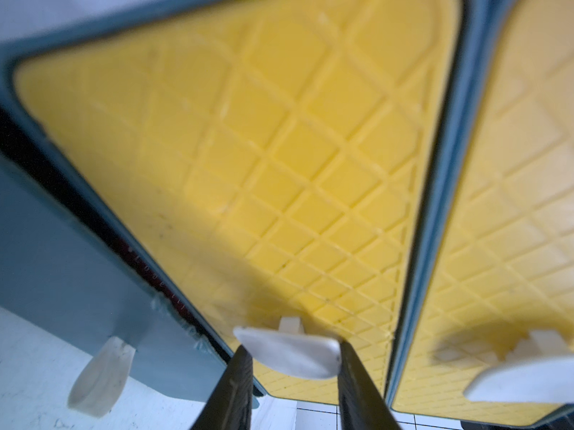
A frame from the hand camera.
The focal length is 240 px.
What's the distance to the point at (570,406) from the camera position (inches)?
Around 5 inches

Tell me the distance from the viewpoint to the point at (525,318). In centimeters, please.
Around 7 centimeters

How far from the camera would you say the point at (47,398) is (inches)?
Around 4 inches

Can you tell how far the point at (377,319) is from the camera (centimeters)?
Around 8 centimeters

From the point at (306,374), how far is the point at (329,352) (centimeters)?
Around 2 centimeters

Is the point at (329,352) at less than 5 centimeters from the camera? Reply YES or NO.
NO

